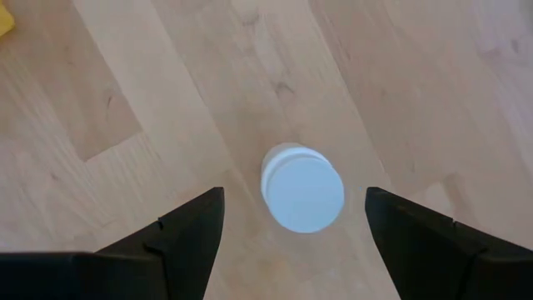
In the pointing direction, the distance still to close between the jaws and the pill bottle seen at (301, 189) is 1cm.
